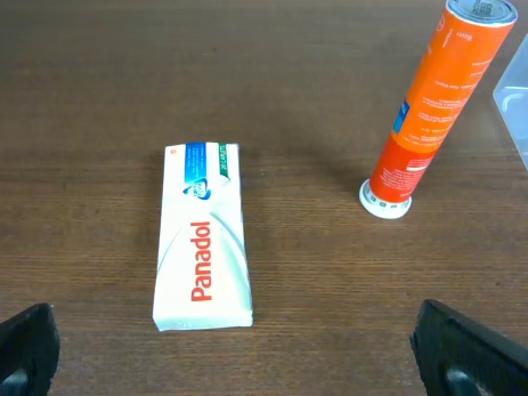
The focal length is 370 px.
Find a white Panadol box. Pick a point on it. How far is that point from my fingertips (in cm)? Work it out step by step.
Where the fingertips would meet: at (235, 322), depth ≈ 9.5 cm
White Panadol box: at (201, 285), depth ≈ 19.6 cm
Ahead = object depth − fingertip depth = 19.6 − 9.5 = 10.1 cm
Right of the fingertips ≈ -1.9 cm
Down from the fingertips ≈ 1.6 cm
Distance = √(ahead² + right² + down²) = √(10.1² + (-1.9)² + 1.6²) = 10.4 cm
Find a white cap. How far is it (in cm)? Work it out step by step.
Position in the image: (387, 209)
Opposite edges: (360, 192), (404, 212)
Span in the image = √((404 − 360)² + (212 − 192)²) = 48 px
Physical span ≈ 3.2 cm
Depth = focal length × physical span ÷ span in the image = 370 × 3.2 ÷ 48 = 24.7 cm
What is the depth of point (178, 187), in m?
0.235
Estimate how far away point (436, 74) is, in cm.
17.0
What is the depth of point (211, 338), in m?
0.205
